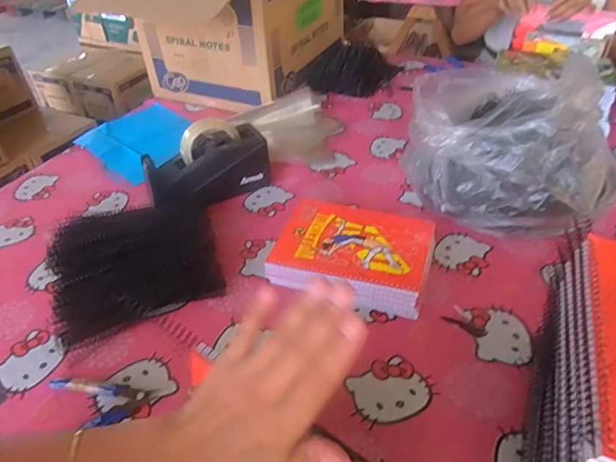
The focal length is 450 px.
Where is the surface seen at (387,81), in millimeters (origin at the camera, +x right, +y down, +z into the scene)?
(198, -372, 1134)

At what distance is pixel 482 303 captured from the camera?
58.6cm

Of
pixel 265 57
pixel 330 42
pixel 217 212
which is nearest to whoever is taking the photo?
pixel 217 212

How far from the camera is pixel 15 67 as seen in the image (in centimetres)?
209.5

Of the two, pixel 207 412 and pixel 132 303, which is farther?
pixel 132 303

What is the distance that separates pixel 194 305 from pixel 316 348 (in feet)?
1.12

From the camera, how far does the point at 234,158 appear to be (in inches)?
29.34

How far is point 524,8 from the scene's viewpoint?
108.8cm

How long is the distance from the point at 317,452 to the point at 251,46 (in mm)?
831

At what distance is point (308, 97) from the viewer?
3.222ft

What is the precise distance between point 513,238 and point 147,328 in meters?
0.52

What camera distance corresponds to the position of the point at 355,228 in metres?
0.65

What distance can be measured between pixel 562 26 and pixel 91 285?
1.11 m

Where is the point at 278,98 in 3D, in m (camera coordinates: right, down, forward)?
(-0.064, -0.288, 0.984)

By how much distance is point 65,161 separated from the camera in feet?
3.05

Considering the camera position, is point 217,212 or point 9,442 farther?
point 217,212

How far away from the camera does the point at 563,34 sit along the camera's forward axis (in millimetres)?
1051

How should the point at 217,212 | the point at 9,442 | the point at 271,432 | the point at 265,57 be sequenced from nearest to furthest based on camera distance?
the point at 271,432, the point at 9,442, the point at 217,212, the point at 265,57

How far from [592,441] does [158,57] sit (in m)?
1.07

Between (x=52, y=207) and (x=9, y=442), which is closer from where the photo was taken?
(x=9, y=442)

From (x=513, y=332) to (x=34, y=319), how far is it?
1.981ft

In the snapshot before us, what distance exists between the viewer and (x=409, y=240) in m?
0.62

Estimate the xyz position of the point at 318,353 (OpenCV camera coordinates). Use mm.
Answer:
(6, 77, 286)
